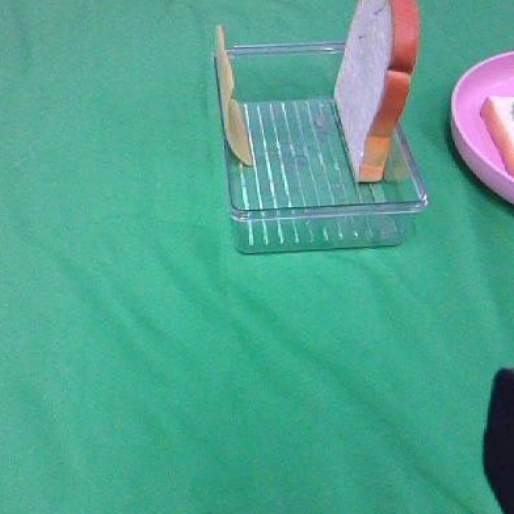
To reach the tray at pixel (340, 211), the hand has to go right.
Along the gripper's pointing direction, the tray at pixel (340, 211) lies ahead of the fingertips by 31.5 cm.
